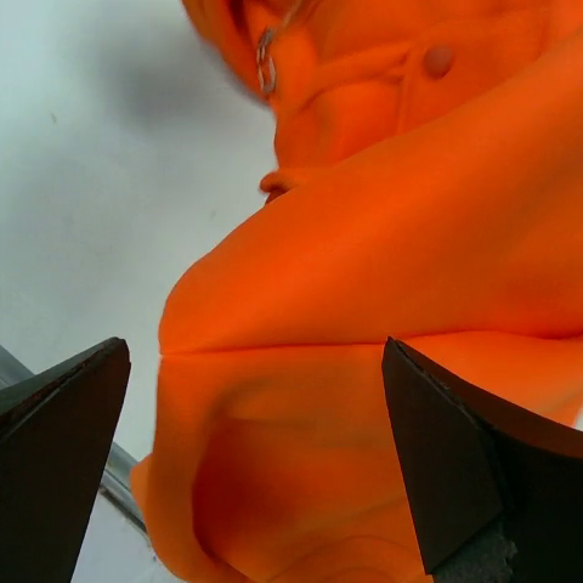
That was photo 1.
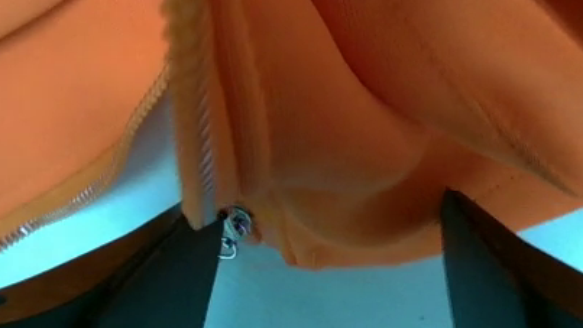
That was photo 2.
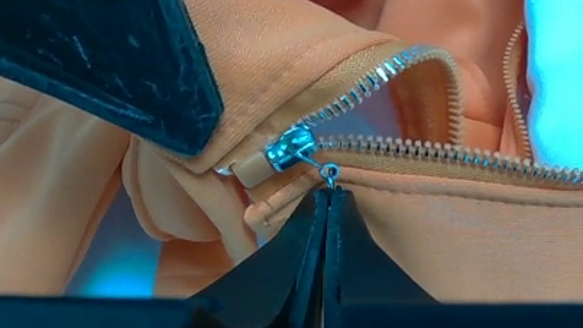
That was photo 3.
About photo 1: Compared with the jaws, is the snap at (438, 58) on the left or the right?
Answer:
Right
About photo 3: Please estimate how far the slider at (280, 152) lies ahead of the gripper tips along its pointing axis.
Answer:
Roughly 0.7 cm
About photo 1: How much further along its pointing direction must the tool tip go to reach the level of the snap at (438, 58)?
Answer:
Roughly 17.8 cm
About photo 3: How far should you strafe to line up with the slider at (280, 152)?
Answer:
Left by 1.3 cm
